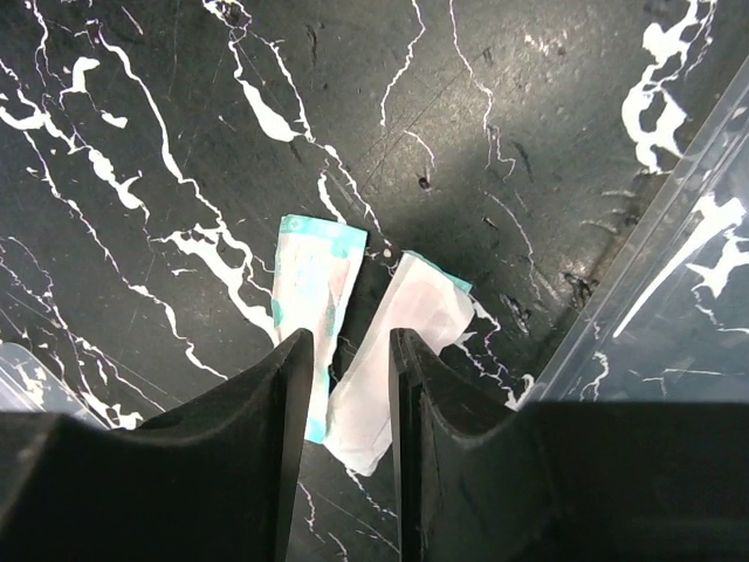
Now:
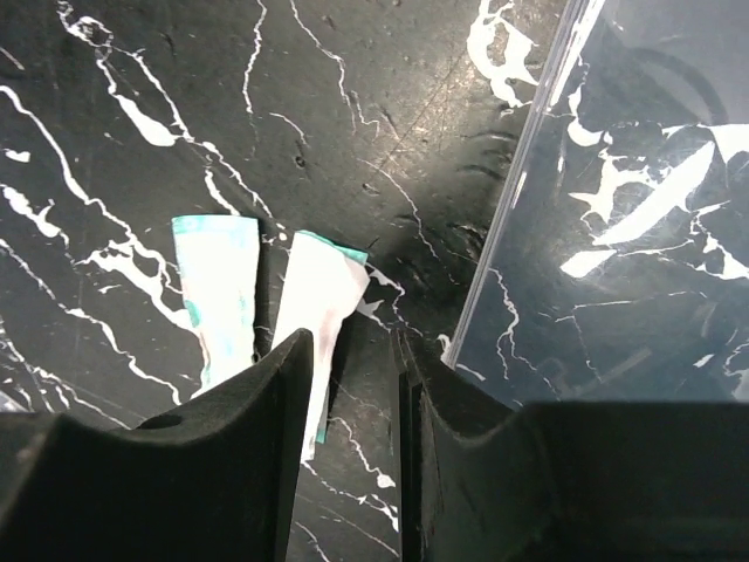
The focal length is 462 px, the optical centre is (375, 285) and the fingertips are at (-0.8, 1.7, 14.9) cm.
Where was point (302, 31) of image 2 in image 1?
[458, 57]
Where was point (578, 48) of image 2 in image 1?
[730, 131]
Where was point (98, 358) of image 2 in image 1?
[153, 340]
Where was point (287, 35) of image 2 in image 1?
[441, 58]
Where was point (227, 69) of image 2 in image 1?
[369, 79]
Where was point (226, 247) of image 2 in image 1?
[327, 254]
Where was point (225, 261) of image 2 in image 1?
[324, 268]
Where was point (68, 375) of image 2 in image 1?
[114, 351]
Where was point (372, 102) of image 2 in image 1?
[513, 141]
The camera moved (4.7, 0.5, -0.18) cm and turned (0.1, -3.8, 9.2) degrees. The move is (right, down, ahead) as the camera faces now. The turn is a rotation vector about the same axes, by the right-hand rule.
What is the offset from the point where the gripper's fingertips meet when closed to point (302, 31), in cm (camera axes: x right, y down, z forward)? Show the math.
Same point in image 1: (458, 57)
Lens distortion: small
Without the rotation = (458, 57) rotated by (-0.1, 3.8, -9.2) degrees = (452, 42)
Disparity in x = 452 - 302 = 150 px
Pixels from centre = 452 - 375 = 77 px
Depth = (focal length · move right - pixels from centre · move ahead) / disparity = (462 · 4.7 - 77 · (-0.18)) / 150 = (2171.4 - (-13.86)) / 150 = 2185.26 / 150 = 14.6 cm
Right of the camera = (x - centre x) · depth / focal length = (302 - 375) · 14.6 / 462 = -2.3 cm
Down from the camera = (y - centre y) · depth / focal length = (31 - 285) · 14.6 / 462 = -8.0 cm
From the fingertips = (right, down, depth) - fingertips = (-2.3, -8.0, 14.6) - (-0.8, 1.7, 14.9) = (-1.5, -9.7, -0.3) cm
Would closing now pinch that exact spot? no
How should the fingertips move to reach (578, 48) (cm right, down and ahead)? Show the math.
Same point in image 1: (730, 131)
Lens distortion: small
Without the rotation = (730, 131) rotated by (-0.1, 3.8, -9.2) degrees = (750, 63)
Disparity in x = 750 - 578 = 172 px
Pixels from centre = 750 - 375 = 375 px
Depth = (focal length · move right - pixels from centre · move ahead) / disparity = (462 · 4.7 - 375 · (-0.18)) / 172 = (2171.4 - (-67.5)) / 172 = 2238.9 / 172 = 13.0 cm
Right of the camera = (x - centre x) · depth / focal length = (578 - 375) · 13.0 / 462 = 5.7 cm
Down from the camera = (y - centre y) · depth / focal length = (48 - 285) · 13.0 / 462 = -6.7 cm
From the fingertips = (right, down, depth) - fingertips = (5.7, -6.7, 13.0) - (-0.8, 1.7, 14.9) = (6.5, -8.4, -1.9) cm
Would closing now pinch that exact spot? no
